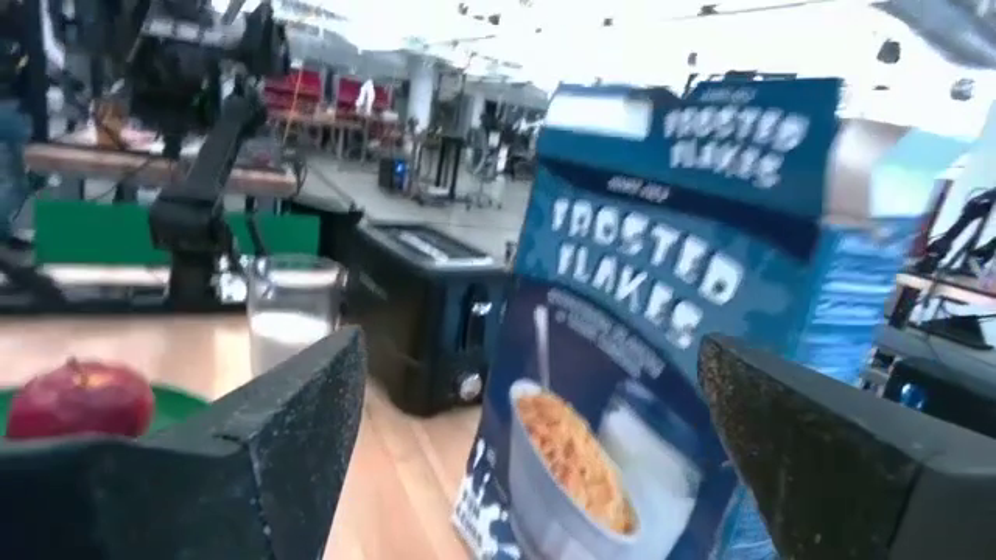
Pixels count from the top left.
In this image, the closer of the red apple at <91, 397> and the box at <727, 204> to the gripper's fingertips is the box.
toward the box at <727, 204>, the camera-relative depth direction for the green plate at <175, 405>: closer
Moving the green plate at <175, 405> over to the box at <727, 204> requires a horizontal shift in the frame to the right.
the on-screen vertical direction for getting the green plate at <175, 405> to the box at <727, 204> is up
